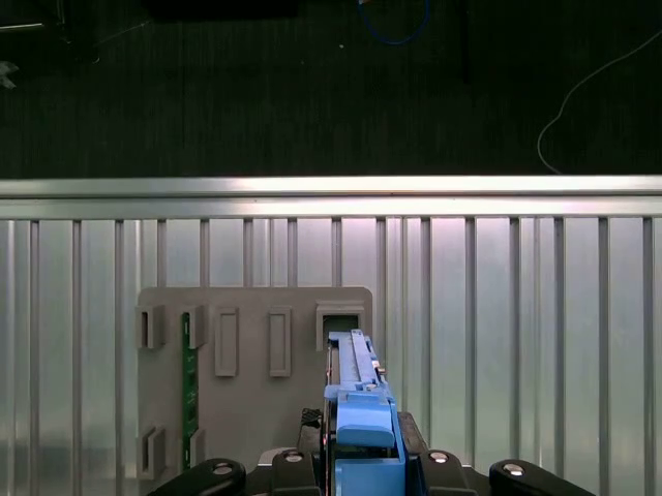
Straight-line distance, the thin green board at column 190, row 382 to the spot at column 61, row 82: 125.5 centimeters.
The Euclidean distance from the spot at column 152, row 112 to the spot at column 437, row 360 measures 115.6 centimeters.
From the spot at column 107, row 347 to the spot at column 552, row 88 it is 129.6 centimeters.
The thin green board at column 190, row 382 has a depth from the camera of 34.7 centimeters.
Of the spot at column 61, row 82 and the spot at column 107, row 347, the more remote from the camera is the spot at column 61, row 82.
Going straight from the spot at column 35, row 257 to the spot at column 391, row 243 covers 32.5 centimeters.
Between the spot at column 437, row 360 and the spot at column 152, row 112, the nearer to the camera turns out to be the spot at column 437, row 360.
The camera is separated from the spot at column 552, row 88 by 117.3 centimeters.
